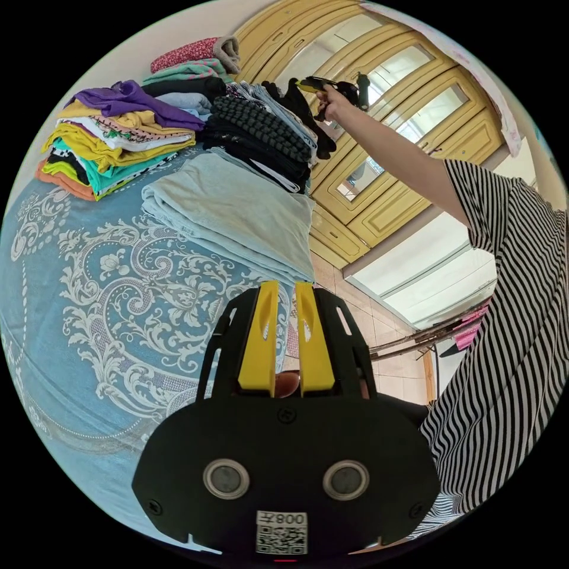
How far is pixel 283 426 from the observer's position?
0.145 feet

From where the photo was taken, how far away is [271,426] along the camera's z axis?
44mm
